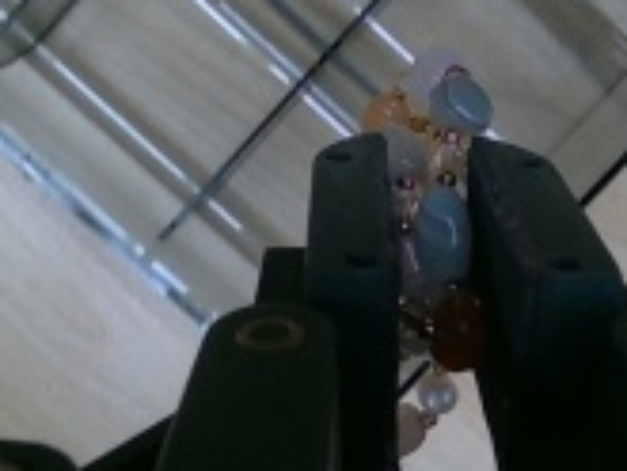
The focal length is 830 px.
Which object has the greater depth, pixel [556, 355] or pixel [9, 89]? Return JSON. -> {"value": "pixel [9, 89]"}
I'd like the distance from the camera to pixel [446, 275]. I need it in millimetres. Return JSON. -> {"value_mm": 93}
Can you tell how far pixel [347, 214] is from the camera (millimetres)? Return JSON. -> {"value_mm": 87}
